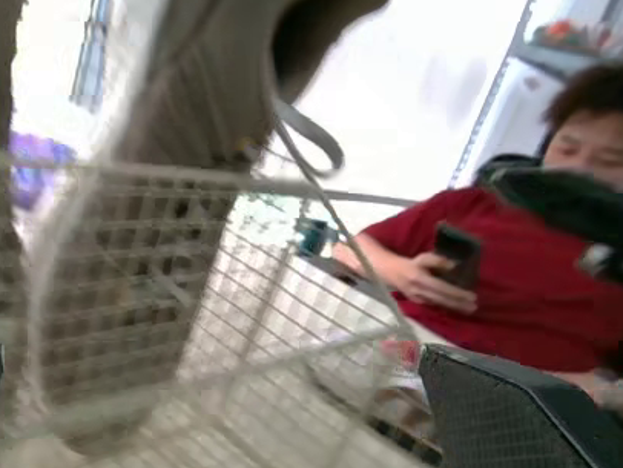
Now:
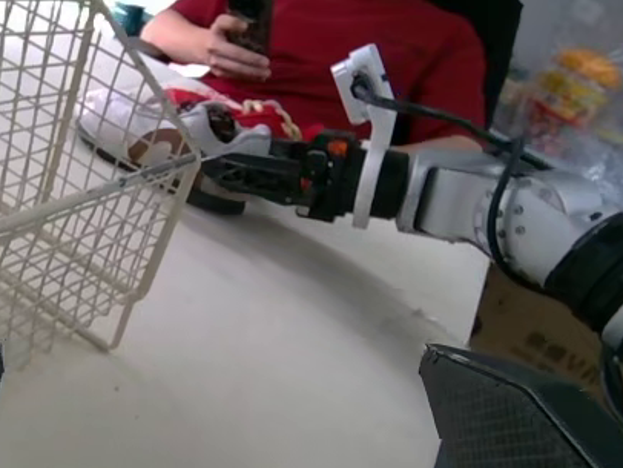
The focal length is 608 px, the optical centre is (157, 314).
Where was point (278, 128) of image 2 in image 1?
hidden
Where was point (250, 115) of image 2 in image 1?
hidden
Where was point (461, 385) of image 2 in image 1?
on the gripper
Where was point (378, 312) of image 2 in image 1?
out of view
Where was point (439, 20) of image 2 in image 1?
out of view
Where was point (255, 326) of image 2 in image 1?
out of view
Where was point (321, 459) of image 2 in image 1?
out of view
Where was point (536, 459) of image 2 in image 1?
on the gripper
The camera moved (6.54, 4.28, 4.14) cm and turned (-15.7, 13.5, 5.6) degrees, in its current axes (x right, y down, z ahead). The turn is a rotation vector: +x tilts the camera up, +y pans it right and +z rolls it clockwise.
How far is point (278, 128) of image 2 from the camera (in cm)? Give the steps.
In image 1: hidden, so can't triangulate
Depth by eye ≈ 50.3 cm
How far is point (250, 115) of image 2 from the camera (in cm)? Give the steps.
In image 1: hidden, so can't triangulate
Depth by eye ≈ 50.1 cm
